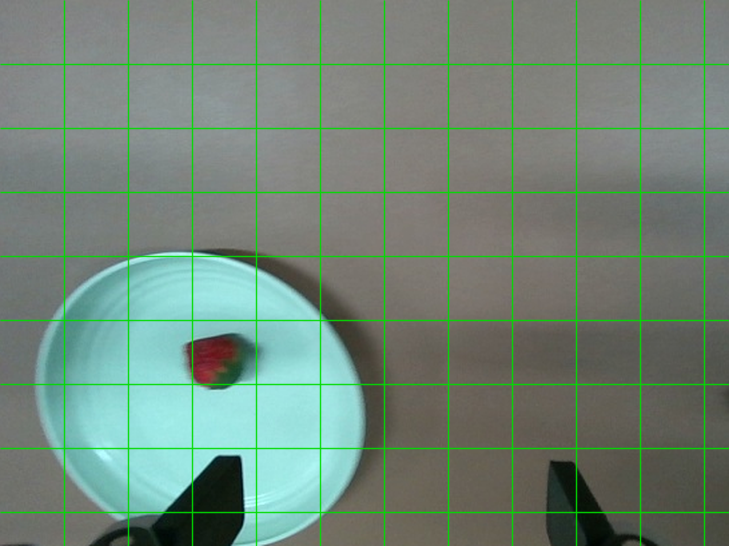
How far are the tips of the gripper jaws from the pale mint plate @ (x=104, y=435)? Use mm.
269
